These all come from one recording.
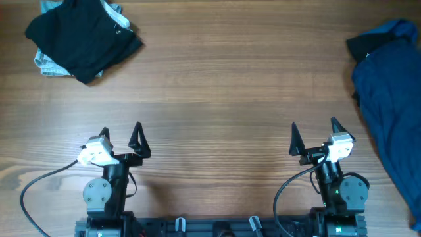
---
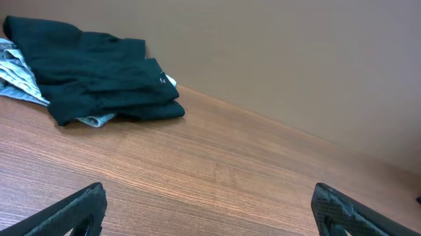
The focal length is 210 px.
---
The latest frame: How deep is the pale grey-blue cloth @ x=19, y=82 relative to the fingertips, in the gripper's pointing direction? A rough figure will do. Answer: Looking down the gripper's axis, the fingertips are behind the pale grey-blue cloth @ x=19, y=82 by 23 centimeters.
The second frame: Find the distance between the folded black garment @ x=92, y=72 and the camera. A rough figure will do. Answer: Judging by eye, the folded black garment @ x=92, y=72 is 34 centimeters from the camera.
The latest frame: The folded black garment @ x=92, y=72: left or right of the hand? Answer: To bring the tool in line with the folded black garment @ x=92, y=72, nudge it left.
